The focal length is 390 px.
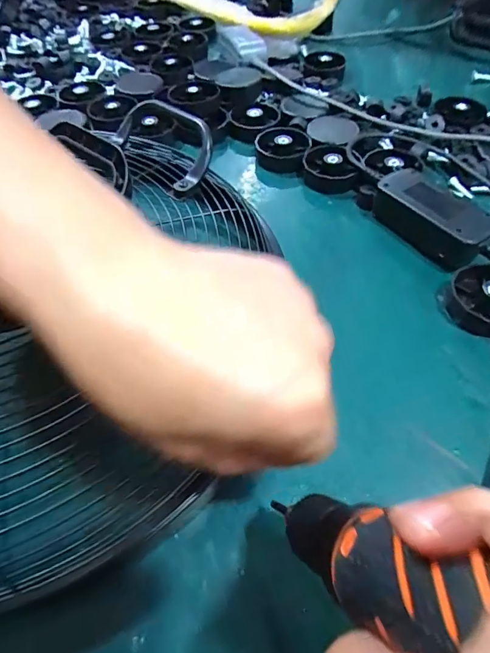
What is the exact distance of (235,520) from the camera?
25.0cm

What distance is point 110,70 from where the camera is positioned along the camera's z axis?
1.959ft

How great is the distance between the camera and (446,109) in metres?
0.492

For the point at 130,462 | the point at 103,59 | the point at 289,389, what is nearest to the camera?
the point at 289,389

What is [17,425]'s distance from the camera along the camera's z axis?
288 millimetres

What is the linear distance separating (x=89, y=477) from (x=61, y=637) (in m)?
0.089

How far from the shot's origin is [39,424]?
0.290 meters

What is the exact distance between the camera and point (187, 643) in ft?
0.699

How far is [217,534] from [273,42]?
691 mm

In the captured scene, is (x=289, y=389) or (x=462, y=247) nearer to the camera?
(x=289, y=389)

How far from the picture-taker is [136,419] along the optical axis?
0.129 meters

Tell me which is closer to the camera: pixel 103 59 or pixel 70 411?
pixel 70 411

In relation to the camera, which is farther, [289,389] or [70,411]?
[70,411]

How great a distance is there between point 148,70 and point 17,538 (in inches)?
24.68

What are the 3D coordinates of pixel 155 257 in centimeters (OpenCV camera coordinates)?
(-3.4, -2.6, 14.6)

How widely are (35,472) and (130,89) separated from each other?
522mm

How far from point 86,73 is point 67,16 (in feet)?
0.746

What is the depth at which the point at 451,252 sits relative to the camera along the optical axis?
357 millimetres

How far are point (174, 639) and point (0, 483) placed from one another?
0.499 ft

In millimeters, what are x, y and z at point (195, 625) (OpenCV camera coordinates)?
(-28, 168, 218)

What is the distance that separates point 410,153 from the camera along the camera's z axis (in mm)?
450

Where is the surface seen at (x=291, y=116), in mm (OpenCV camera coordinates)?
(60, -271, 500)

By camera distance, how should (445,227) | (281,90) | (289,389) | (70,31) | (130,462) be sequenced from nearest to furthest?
(289,389) → (130,462) → (445,227) → (281,90) → (70,31)
